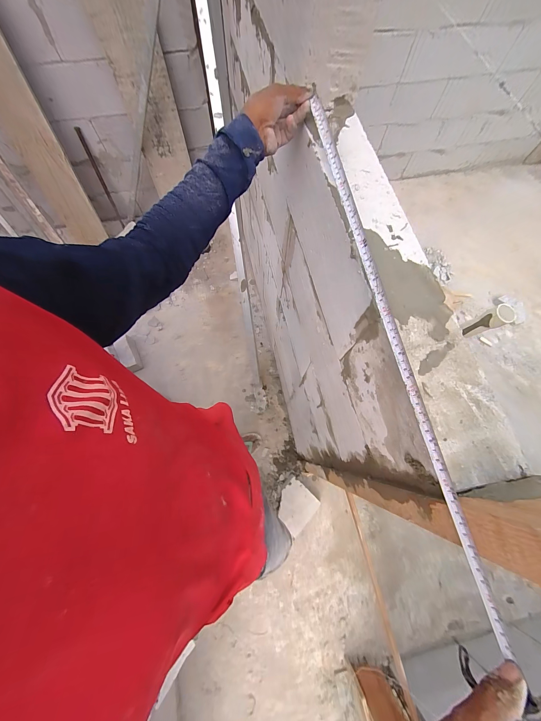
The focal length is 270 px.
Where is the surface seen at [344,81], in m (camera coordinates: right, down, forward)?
(0.122, -0.461, 0.441)

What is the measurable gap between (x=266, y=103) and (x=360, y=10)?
0.161 metres

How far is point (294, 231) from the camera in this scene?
2.137 feet

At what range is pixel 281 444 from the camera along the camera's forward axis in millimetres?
1412

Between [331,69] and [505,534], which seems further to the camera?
[331,69]

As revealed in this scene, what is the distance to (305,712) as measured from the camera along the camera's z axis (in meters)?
1.020

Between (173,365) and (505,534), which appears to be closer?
(505,534)

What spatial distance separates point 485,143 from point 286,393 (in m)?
2.069

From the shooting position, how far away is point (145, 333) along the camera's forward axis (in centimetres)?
160.5

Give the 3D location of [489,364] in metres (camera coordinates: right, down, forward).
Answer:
(1.254, 0.022, 1.531)

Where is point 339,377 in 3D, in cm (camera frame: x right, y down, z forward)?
(14.4, 3.5, 55.1)

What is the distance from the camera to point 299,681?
1.082 m

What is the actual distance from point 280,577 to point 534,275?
219.2 centimetres

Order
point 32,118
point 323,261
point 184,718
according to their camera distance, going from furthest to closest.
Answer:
1. point 32,118
2. point 184,718
3. point 323,261

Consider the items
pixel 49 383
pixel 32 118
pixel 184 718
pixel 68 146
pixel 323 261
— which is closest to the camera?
pixel 49 383

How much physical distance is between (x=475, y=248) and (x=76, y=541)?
7.404 feet

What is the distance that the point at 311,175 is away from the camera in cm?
48.5

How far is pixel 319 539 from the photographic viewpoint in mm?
1257

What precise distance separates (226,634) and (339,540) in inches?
24.53

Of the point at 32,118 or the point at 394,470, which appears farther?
the point at 32,118

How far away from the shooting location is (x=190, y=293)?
169.6cm

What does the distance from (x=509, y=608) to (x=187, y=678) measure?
1.398m

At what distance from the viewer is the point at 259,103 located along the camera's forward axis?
0.388 meters
